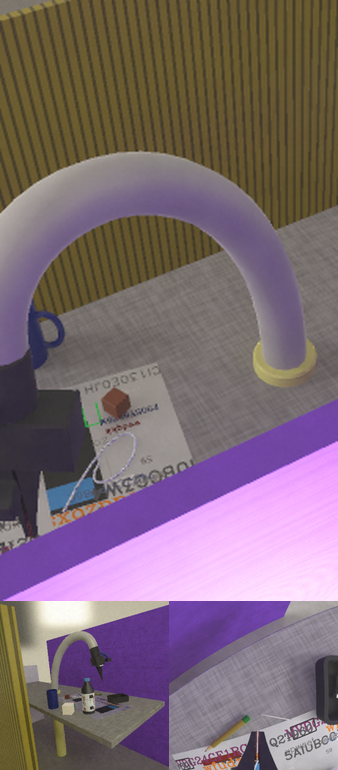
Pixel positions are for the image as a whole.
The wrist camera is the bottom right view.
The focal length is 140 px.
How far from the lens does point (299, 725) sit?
0.252m

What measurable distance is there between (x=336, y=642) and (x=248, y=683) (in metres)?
0.196

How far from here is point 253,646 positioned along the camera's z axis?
250mm

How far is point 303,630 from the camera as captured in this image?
0.249m

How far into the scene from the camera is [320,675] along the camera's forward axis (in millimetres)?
231

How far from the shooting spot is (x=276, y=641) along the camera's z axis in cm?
25.0

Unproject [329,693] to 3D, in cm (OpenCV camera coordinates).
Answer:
(14.3, 1.4, 24.7)

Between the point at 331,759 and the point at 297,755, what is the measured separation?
8.7 cm

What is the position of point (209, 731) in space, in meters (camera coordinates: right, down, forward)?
(-0.083, 0.087, 0.253)

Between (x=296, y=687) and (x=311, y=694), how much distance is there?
0.105 ft

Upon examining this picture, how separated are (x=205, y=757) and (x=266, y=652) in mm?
235

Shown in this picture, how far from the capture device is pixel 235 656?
25.0 centimetres

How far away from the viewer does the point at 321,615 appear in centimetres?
24.8

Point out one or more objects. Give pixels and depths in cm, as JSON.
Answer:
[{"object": "pen", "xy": [229, 732], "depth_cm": 24.2}, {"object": "bolt", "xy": [337, 687], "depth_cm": 23.7}]

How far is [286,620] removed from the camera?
0.854m
